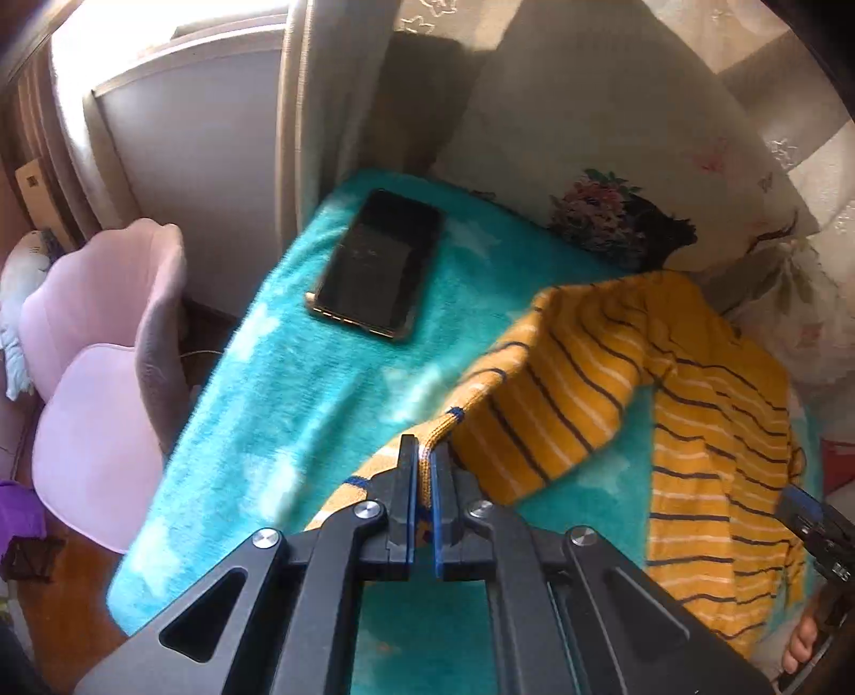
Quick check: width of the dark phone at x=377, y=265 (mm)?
Roughly 74 millimetres.
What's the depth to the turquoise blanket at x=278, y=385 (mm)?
187 millimetres from the camera.
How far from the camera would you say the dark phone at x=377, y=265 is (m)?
It's 0.245 metres away.
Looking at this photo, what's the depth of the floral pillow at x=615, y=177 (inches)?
Estimated at 8.4 inches.
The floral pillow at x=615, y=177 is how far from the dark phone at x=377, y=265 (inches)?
That's roughly 8.5 inches.
